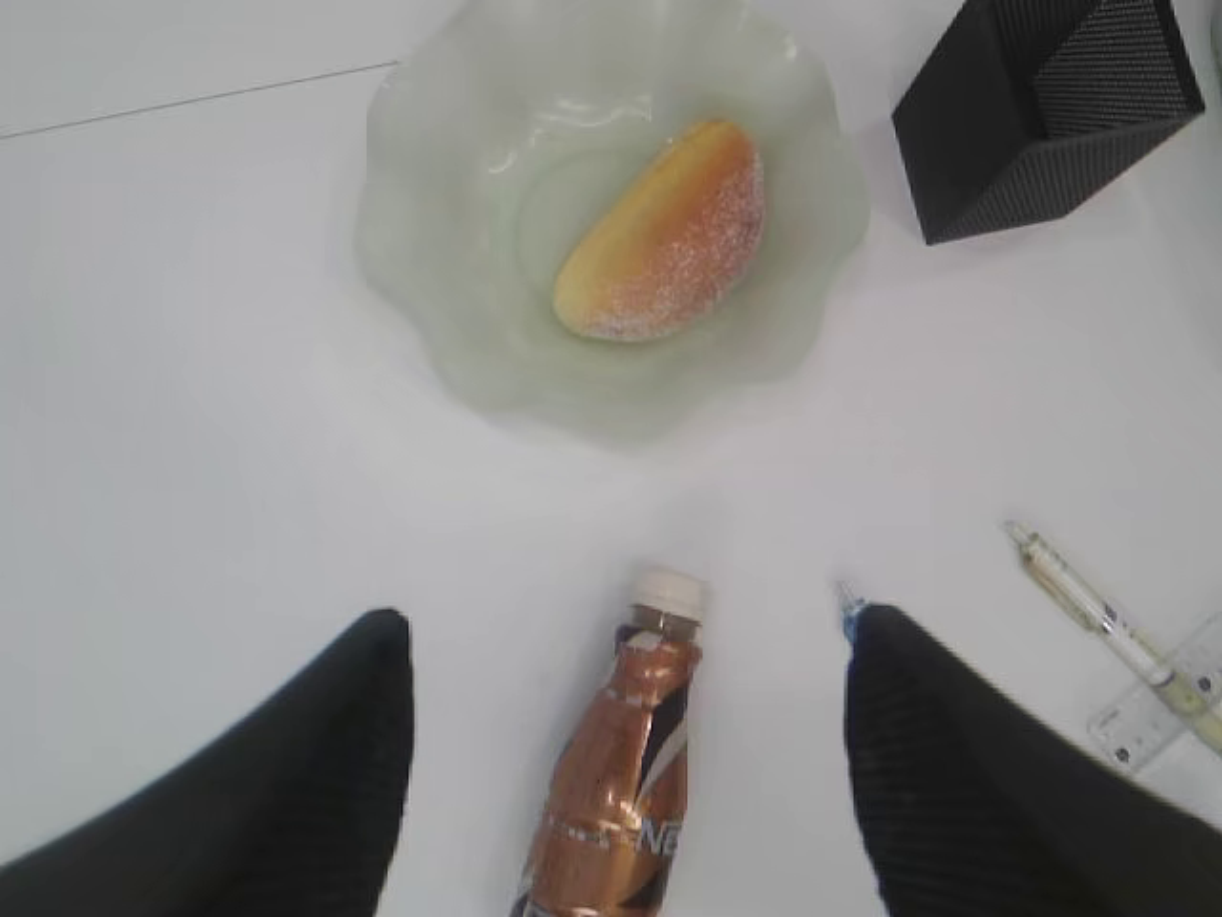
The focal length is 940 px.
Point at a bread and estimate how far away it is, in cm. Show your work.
Position in the image: (673, 247)
Edge pixels: (590, 337), (757, 154)
Apparent span = √((757 - 590)² + (337 - 154)²) = 248 px
True span ≈ 11.0 cm
Depth = focal length · true span / apparent span = 940 · 11.0 / 248 = 41.7 cm
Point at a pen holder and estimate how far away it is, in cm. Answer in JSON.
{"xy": [1037, 100], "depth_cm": 45.8}
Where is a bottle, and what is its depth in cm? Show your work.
Position in the image: (604, 845)
Edge pixels: (572, 737), (685, 771)
Apparent span = √((685 - 572)² + (771 - 737)²) = 118 px
True span ≈ 4.7 cm
Depth = focal length · true span / apparent span = 940 · 4.7 / 118 = 37.4 cm
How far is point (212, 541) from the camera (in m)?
0.433
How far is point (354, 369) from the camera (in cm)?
44.7
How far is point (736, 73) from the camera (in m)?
0.434
